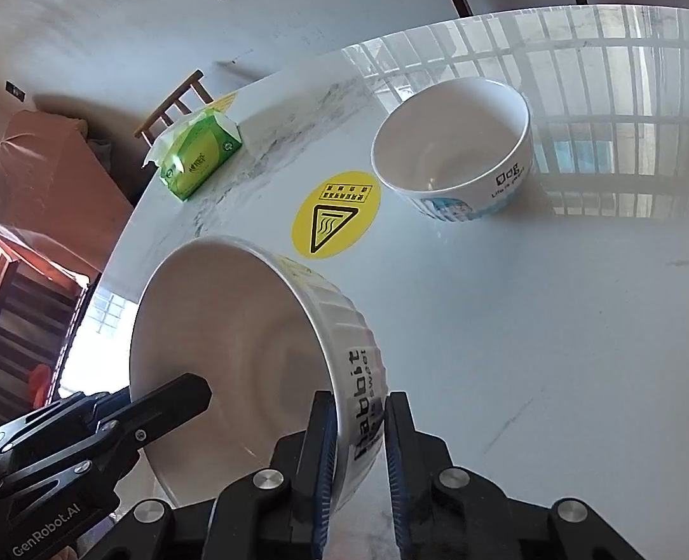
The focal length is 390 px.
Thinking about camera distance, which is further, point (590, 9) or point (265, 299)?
point (590, 9)

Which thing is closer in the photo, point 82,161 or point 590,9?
point 590,9

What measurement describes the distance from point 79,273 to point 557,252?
2.528 meters

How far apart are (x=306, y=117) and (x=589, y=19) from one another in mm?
367

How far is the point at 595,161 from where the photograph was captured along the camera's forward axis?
9.00 inches

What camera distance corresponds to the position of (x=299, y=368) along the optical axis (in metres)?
0.159

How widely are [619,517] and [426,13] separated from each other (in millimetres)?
1134

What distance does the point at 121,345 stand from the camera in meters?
0.500

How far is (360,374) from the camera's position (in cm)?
10.6

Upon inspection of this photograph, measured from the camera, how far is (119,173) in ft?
7.283

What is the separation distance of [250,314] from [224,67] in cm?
148.0

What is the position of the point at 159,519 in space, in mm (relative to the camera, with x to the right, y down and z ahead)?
(-37, 45, 59)

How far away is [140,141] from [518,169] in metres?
2.302

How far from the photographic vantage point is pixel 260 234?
403 millimetres

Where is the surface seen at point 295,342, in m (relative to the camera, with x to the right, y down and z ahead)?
(-0.021, 0.026, 0.161)

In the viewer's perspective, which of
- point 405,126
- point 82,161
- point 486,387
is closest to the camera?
point 486,387

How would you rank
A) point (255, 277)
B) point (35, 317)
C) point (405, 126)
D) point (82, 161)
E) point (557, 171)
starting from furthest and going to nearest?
point (35, 317) > point (82, 161) > point (405, 126) > point (557, 171) > point (255, 277)

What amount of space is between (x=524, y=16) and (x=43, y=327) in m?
3.066

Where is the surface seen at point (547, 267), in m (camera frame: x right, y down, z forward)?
(0.125, -0.009, 0.219)

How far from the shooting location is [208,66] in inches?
51.79

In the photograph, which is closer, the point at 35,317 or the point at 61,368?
the point at 61,368

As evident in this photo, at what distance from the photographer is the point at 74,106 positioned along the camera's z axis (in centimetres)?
176.6

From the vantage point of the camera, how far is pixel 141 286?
536mm
